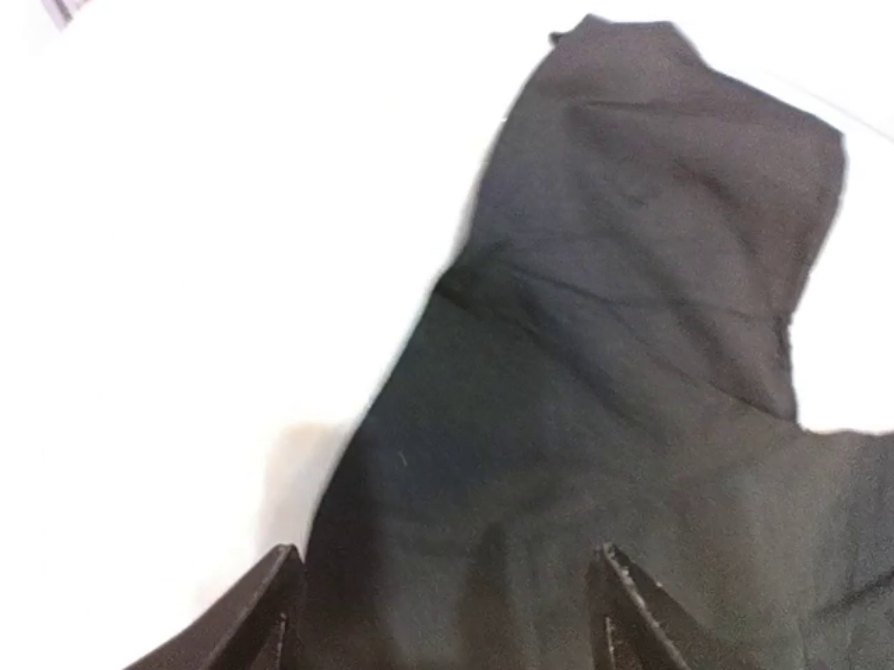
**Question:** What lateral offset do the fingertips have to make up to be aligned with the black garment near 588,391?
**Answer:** For the black garment near 588,391: 5.3 centimetres right.

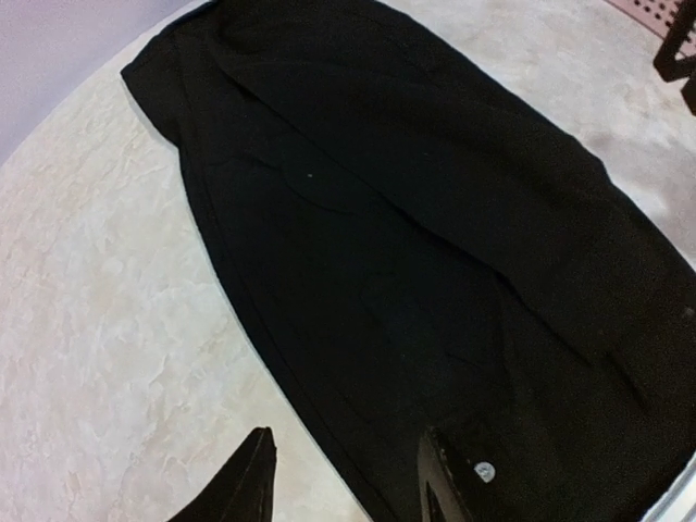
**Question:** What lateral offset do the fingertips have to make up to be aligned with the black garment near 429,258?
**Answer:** For the black garment near 429,258: 4.9 centimetres right.

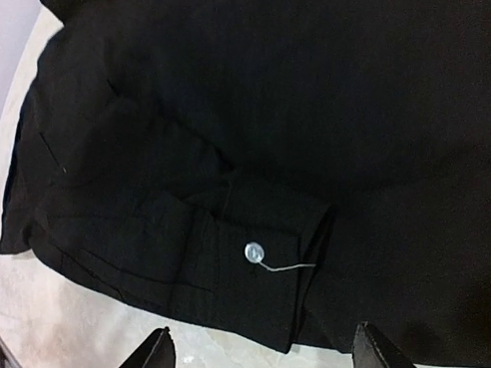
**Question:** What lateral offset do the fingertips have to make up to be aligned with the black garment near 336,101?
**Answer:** For the black garment near 336,101: 4.7 centimetres right.

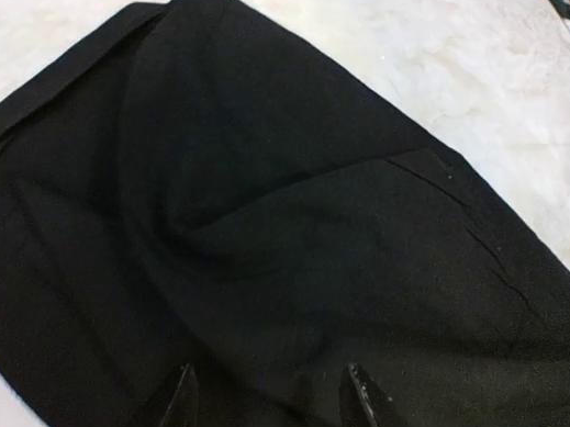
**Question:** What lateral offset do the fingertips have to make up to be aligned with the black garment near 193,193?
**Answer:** For the black garment near 193,193: 3.7 centimetres left.

